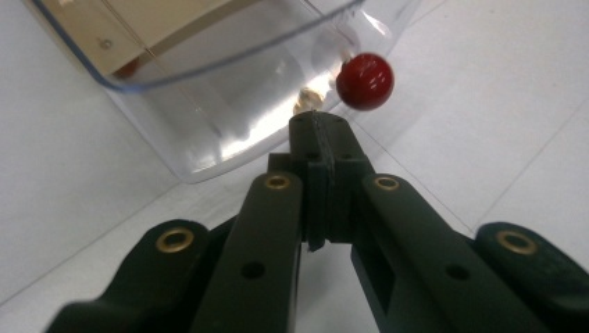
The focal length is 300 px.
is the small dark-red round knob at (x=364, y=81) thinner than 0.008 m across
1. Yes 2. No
2
